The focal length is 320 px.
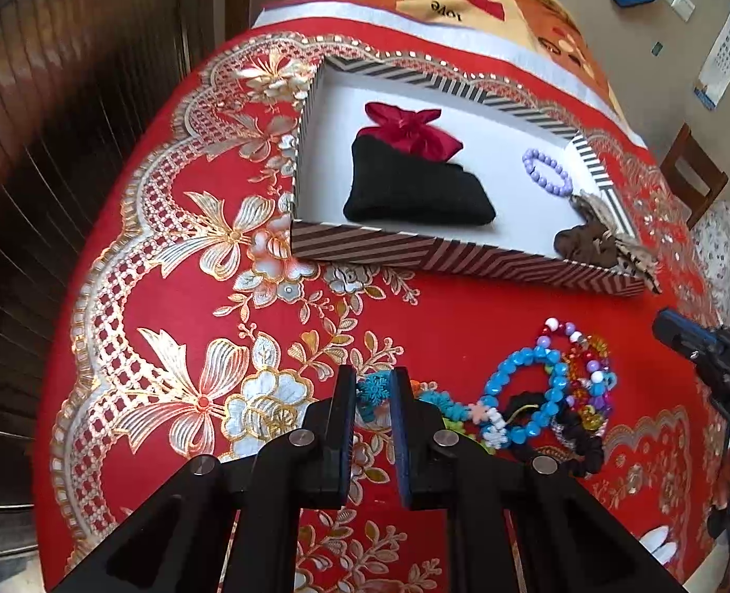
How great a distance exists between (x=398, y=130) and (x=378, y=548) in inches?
10.74

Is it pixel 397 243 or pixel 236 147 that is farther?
pixel 236 147

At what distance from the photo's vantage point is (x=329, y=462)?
74 millimetres

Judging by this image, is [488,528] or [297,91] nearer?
[488,528]

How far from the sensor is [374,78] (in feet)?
0.910

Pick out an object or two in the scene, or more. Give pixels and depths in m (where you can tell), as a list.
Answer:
- snowflake-bead bracelet [374,389]
- red cloth [454,303]: 0.198 m
- black pouch [417,193]: 0.193 m

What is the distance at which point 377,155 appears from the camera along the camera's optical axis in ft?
0.624

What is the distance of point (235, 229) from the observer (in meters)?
0.192

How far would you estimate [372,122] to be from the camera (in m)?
0.262

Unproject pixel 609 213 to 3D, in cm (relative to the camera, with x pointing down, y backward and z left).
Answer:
(-8.3, -24.4, -24.0)

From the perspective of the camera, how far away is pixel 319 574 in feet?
0.380

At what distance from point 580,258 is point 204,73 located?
1.333 feet

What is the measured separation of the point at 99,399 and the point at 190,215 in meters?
0.130

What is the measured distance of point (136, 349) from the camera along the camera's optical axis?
0.480ft

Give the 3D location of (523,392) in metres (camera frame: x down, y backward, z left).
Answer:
(0.058, -0.172, -0.095)

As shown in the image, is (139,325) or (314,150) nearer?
(139,325)

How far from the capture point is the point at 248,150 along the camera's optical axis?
22.4 centimetres

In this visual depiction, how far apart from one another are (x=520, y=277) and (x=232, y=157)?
23.0 centimetres
